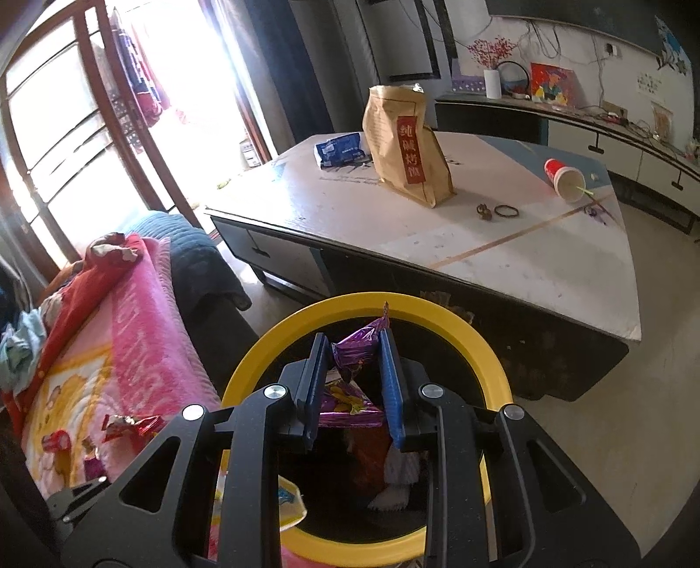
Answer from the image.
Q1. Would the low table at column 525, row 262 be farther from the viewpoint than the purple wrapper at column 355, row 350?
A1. Yes.

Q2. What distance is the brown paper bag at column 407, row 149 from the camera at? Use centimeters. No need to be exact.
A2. Around 46 centimeters.

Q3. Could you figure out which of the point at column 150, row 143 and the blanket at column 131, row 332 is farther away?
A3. The farther one is the point at column 150, row 143.

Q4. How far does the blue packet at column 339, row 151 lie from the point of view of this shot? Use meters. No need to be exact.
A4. 0.81 meters from the camera.

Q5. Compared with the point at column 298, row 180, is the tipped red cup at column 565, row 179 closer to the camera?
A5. Yes.

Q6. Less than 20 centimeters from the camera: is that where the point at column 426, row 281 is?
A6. No.

